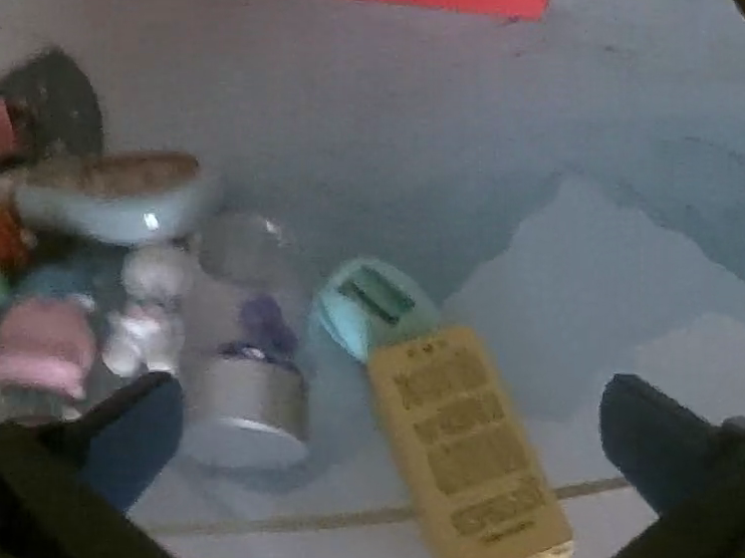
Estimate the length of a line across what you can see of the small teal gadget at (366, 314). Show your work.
Real size: about 2.9 cm
Opposite edges: (334, 340), (412, 279)
Apparent size = sqrt((412 - 334)^2 + (340 - 279)^2) = 99 px
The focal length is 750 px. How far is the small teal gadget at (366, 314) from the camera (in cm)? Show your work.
Distance = focal length * real size / apparent size = 750 * 2.9 / 99 = 22.0 cm
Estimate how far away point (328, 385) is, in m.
0.220
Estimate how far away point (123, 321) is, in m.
0.212
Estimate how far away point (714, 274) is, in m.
0.244
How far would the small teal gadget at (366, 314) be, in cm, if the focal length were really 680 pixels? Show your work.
Distance = focal length * real size / apparent size = 680 * 2.9 / 99 = 19.9 cm
